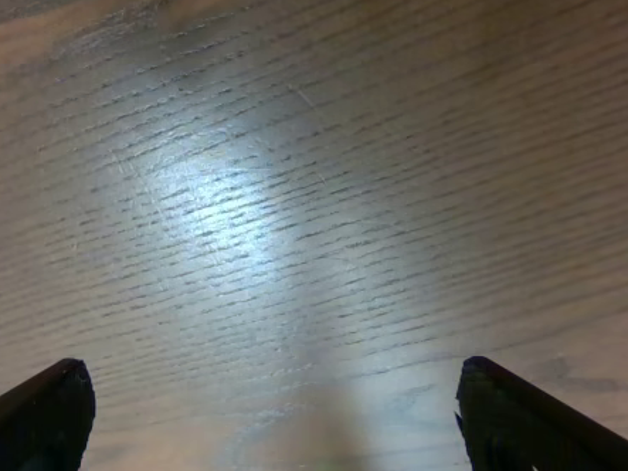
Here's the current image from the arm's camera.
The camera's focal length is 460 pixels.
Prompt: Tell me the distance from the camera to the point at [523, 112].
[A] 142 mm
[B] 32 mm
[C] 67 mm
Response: A

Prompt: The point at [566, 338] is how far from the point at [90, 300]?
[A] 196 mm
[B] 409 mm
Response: A

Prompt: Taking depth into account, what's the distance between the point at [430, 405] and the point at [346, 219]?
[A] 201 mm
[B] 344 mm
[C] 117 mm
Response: C

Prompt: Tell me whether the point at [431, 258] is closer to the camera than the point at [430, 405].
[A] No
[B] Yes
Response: B

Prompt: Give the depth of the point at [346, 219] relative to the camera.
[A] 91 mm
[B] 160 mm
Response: B

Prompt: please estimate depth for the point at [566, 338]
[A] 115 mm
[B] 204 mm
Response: B

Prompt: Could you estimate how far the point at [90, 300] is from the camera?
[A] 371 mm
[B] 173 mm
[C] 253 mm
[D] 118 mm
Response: B

